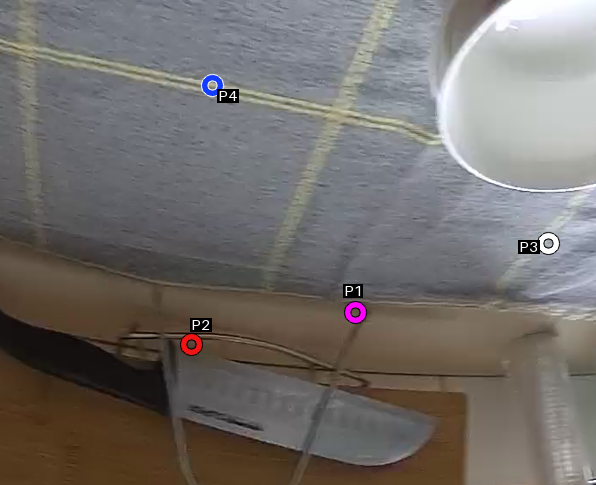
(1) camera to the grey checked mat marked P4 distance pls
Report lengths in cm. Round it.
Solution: 28 centimetres
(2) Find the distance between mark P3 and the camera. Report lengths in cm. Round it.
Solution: 37 centimetres
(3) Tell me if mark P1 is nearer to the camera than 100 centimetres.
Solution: Yep
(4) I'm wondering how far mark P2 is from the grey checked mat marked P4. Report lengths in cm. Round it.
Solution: 20 centimetres
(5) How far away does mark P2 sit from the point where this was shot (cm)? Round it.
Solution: 42 centimetres
